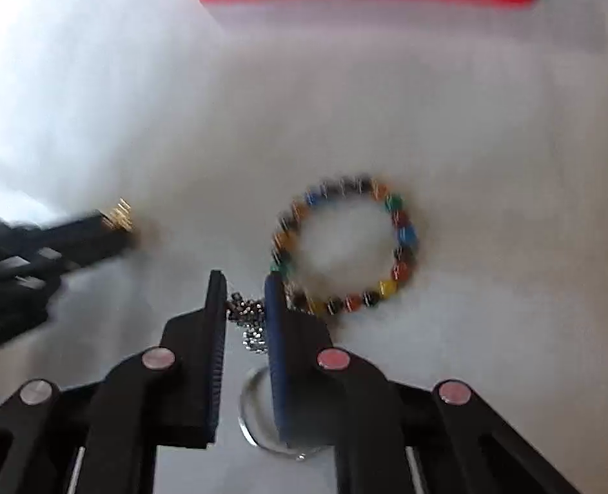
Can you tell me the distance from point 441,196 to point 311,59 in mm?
111

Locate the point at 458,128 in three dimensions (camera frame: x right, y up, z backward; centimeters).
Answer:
(7.8, 5.5, -17.9)

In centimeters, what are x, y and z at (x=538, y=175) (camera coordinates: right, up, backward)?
(11.2, 2.9, -16.2)

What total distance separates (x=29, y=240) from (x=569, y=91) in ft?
0.992

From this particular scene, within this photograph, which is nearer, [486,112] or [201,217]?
[486,112]

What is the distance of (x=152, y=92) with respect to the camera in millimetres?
247

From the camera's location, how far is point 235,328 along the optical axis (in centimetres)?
18.9

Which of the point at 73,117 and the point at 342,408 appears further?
the point at 73,117

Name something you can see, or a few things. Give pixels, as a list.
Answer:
- keyring [253, 417]
- bead bracelet [345, 246]

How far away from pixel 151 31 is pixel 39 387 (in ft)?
0.976

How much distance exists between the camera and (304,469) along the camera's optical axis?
16.2 cm

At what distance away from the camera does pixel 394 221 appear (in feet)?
0.581

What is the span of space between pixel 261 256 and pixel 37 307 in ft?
0.353

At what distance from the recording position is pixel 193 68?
9.46 inches

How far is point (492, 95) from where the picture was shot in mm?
176

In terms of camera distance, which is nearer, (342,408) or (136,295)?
(342,408)

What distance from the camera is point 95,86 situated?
27.1cm

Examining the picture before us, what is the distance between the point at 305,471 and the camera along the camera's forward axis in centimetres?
16.1
